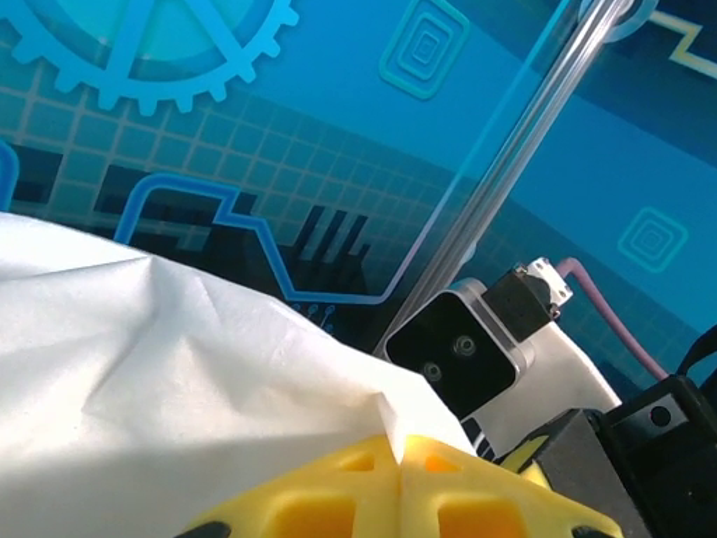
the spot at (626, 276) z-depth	76.5 cm
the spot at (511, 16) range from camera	72.1 cm
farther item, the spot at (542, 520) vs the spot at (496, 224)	the spot at (496, 224)
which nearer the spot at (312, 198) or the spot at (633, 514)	the spot at (633, 514)
